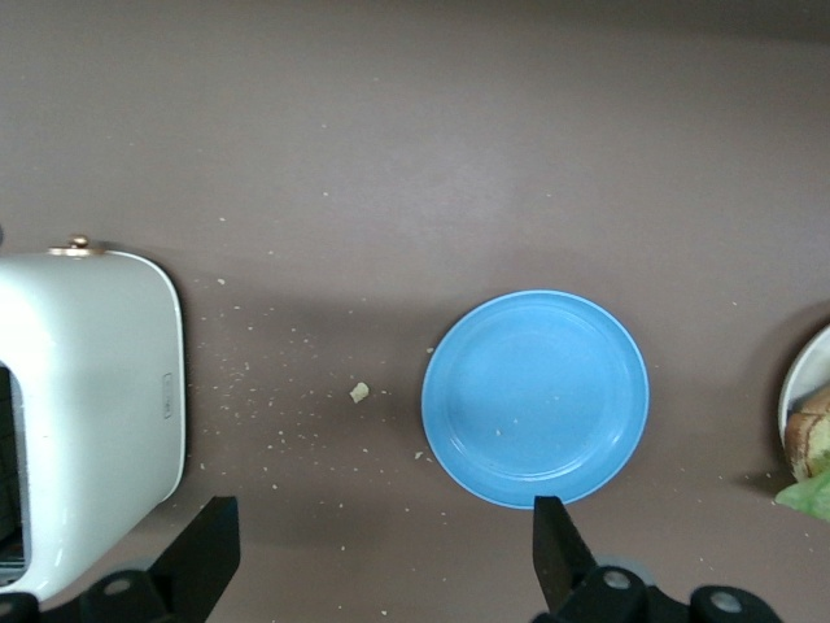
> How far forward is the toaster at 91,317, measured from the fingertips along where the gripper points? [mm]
Approx. 164 millimetres.
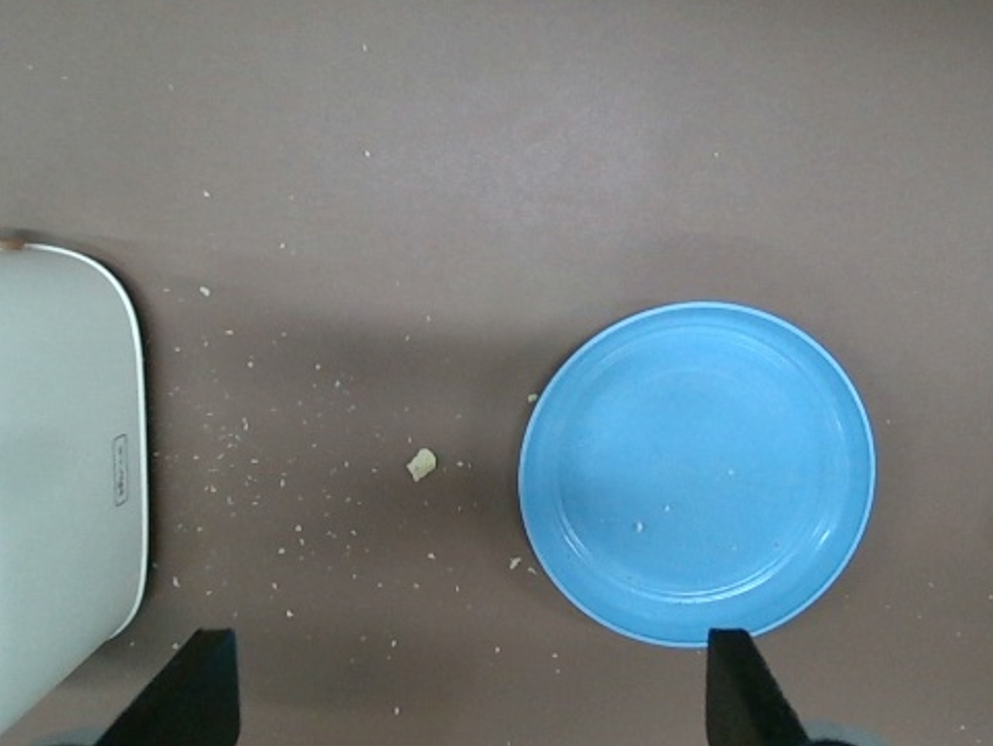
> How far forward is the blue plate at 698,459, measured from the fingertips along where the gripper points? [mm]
Approx. 294 millimetres.
